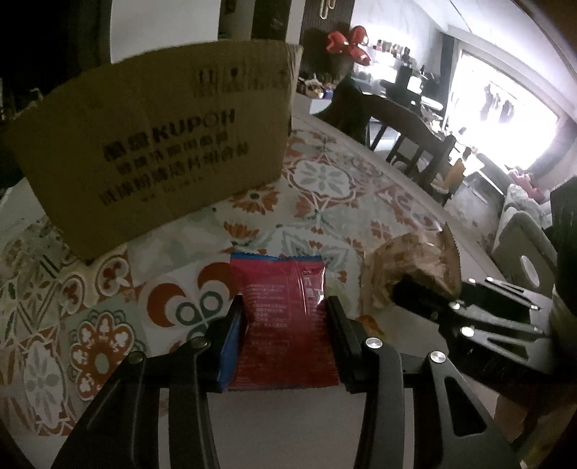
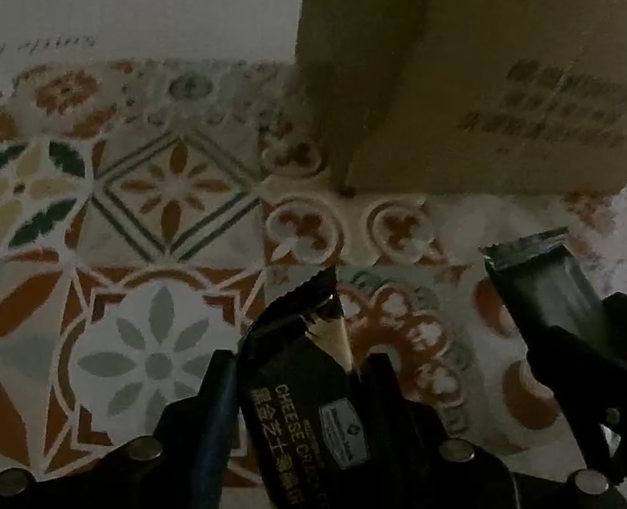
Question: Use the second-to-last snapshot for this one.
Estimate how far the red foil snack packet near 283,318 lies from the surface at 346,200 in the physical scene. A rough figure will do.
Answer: 7 in

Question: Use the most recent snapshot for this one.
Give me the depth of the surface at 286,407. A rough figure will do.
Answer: 4 in

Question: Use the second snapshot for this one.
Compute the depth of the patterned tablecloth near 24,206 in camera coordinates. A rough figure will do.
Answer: 8 in

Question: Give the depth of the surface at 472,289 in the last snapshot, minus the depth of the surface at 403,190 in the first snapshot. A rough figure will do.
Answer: -2 in

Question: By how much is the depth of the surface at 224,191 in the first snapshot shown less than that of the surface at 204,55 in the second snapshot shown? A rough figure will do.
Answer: 4 in

